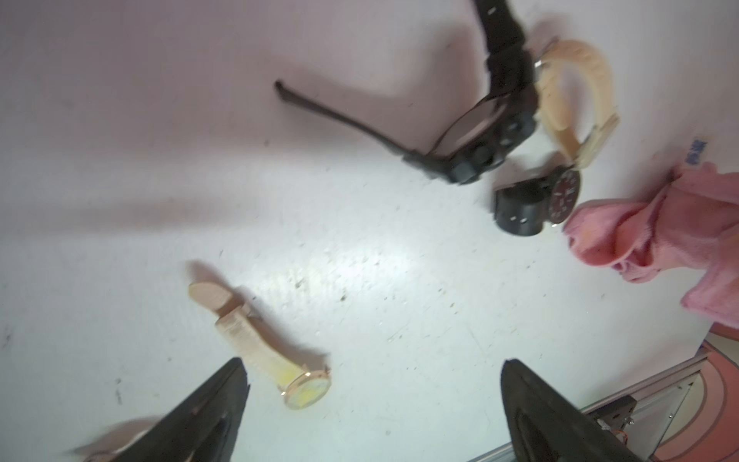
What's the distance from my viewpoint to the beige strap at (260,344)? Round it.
16 centimetres
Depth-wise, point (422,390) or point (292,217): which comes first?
Point (292,217)
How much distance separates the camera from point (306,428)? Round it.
20 centimetres
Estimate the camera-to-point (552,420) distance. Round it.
7 centimetres
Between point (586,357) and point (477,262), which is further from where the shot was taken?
Point (586,357)
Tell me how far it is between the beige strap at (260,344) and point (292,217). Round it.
8 centimetres
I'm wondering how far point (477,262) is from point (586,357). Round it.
24 centimetres
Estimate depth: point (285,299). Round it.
16 centimetres
